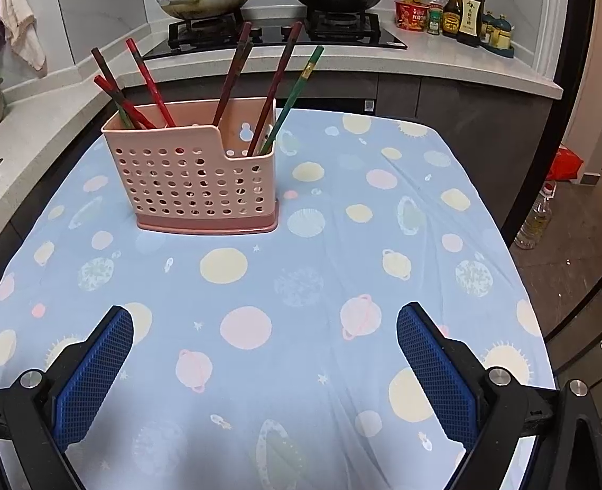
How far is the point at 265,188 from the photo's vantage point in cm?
34.6

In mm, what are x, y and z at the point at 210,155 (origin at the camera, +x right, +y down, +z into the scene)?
(-88, -87, 304)

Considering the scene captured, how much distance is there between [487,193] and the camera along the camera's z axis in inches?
40.48

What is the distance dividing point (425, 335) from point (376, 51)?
82.7cm

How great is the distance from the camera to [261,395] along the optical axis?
10.30 inches

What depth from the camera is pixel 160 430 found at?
23.1cm

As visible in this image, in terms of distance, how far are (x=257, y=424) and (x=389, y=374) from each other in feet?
0.402

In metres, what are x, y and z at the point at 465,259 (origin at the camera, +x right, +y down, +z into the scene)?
(0.201, 0.020, 0.363)

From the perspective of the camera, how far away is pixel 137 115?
0.277 meters

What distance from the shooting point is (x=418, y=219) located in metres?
0.406

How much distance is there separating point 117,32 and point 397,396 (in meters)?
1.229

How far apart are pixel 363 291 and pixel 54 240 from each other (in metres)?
0.402

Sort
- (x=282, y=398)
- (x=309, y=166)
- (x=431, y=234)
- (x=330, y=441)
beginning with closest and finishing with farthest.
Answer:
(x=330, y=441) → (x=282, y=398) → (x=431, y=234) → (x=309, y=166)

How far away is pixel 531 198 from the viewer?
1061 mm

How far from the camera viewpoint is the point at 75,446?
0.204 metres

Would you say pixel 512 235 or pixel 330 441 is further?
pixel 512 235

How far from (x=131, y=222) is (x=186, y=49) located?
25.43 inches

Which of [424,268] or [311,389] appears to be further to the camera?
[424,268]

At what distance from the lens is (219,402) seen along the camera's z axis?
25.4cm

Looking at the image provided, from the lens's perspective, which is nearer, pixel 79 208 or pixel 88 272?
pixel 88 272

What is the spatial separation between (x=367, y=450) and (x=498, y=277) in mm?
249

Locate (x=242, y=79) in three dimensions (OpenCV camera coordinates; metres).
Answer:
(-0.137, -0.405, 0.725)

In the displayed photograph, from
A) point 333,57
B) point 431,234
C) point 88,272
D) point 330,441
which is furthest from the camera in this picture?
point 333,57
